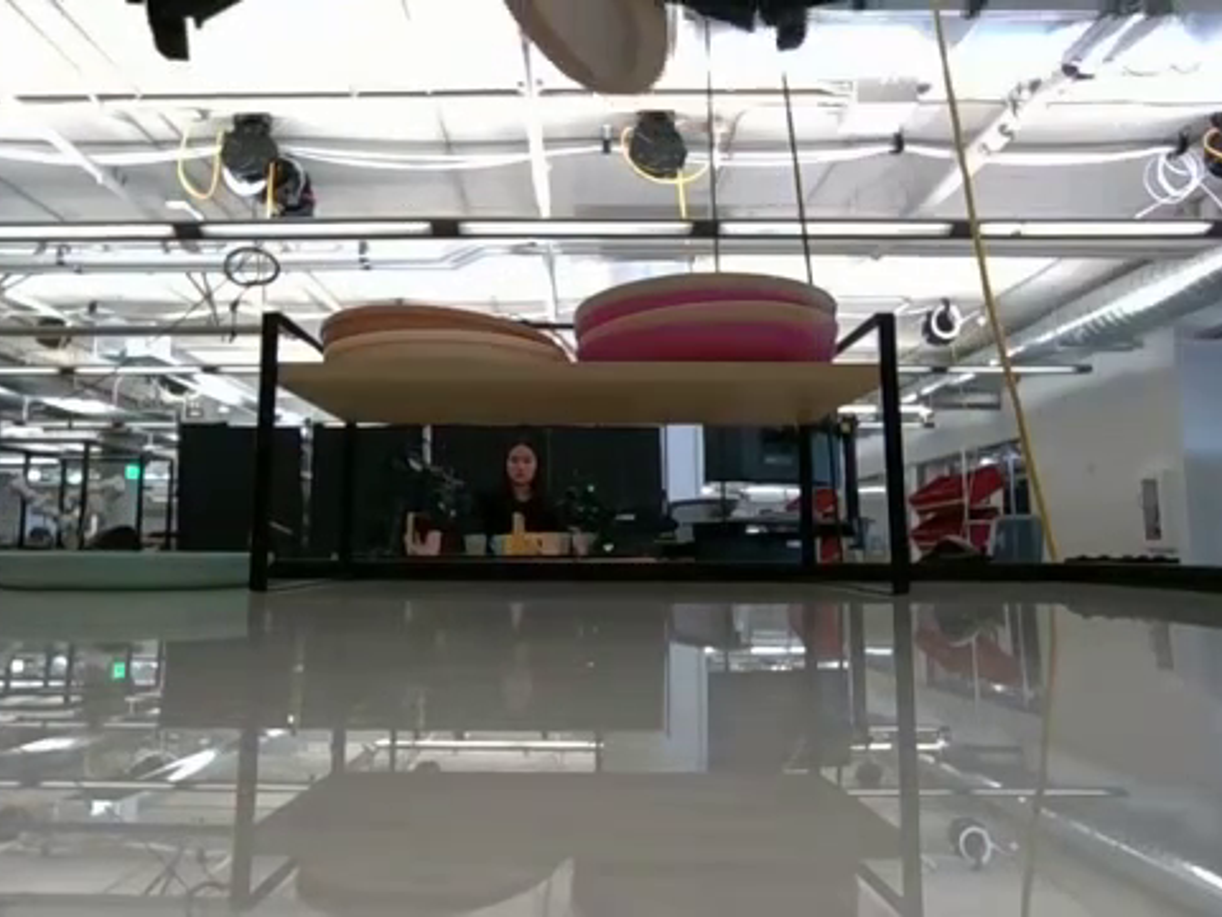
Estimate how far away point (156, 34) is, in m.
0.530
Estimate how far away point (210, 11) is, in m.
0.516
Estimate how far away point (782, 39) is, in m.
0.591
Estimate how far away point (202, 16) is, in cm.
51.7
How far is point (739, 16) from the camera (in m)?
0.555
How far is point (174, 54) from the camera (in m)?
0.551
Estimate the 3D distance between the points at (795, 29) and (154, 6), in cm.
42.5
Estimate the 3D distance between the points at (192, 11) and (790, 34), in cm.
39.7
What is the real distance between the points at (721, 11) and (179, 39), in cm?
35.5
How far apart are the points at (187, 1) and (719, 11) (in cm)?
34.0
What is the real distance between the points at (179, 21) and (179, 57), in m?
0.027
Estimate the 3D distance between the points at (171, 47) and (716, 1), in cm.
35.6
